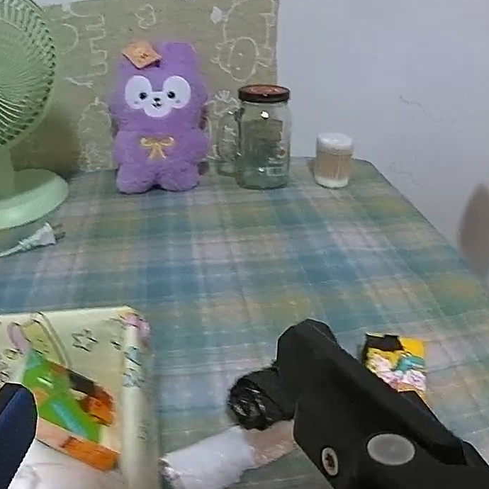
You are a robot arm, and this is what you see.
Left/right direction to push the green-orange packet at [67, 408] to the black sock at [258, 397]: right.
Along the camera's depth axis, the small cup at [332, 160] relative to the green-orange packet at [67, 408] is farther.
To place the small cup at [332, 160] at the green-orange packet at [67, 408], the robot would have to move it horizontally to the left in the image.
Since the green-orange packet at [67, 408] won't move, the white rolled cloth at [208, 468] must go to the left in the image to meet it.
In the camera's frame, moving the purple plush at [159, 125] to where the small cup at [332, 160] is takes 10 in to the right, 2 in down and 1 in forward.
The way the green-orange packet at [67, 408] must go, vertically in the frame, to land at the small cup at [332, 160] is up.
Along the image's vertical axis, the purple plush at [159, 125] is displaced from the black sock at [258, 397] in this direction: up.
